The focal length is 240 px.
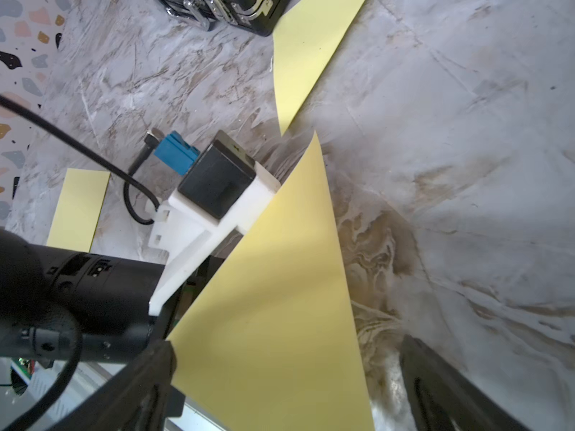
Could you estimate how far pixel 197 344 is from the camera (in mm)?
104

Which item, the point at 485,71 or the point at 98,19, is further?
the point at 98,19

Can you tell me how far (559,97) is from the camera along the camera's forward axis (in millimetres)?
148

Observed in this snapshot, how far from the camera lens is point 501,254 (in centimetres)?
14.7

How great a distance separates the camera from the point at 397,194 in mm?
180

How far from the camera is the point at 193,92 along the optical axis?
12.18 inches

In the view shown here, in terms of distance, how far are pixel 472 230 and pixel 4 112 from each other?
87.9 centimetres

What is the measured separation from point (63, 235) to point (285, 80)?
428 mm

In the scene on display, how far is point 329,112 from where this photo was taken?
0.217 meters

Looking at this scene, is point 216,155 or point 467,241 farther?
point 467,241

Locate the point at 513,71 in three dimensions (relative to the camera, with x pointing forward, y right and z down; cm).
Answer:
(16.0, 15.1, -9.0)

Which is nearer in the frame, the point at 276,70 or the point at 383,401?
the point at 383,401

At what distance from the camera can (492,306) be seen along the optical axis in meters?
0.145

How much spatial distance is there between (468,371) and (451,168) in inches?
4.71

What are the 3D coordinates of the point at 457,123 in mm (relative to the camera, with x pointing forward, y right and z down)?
(170, 120, -61)

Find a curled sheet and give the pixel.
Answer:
(276, 297)

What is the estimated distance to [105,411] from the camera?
6.5 centimetres

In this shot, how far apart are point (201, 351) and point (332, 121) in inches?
7.41
